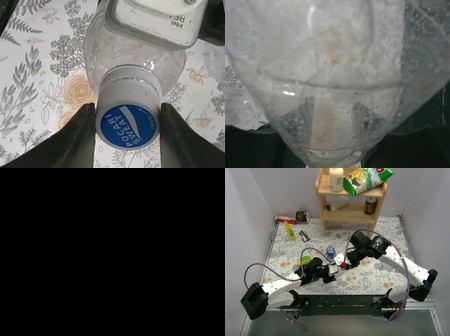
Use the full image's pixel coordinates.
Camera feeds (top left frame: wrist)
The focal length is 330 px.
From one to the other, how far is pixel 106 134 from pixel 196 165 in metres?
0.076

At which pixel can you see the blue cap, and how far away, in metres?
[129,125], 0.145 metres

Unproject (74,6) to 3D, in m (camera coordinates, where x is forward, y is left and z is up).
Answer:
(0.375, 0.042, 0.088)

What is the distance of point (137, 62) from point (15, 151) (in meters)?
0.278

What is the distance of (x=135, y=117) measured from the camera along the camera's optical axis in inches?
5.60

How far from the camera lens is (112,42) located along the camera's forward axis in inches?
6.58

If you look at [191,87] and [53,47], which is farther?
[191,87]

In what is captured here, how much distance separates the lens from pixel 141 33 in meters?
0.145

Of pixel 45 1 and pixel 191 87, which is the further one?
pixel 191 87

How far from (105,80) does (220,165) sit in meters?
0.088

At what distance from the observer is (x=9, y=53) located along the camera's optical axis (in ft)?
1.225

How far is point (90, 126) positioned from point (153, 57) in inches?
2.70

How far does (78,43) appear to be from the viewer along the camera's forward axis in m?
0.384

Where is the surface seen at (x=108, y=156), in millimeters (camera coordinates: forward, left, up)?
(416, 4, -89)

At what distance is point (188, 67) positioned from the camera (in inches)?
16.19

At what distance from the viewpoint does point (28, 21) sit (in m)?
0.370

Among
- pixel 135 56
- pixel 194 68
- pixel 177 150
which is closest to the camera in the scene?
pixel 177 150

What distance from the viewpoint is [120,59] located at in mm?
165
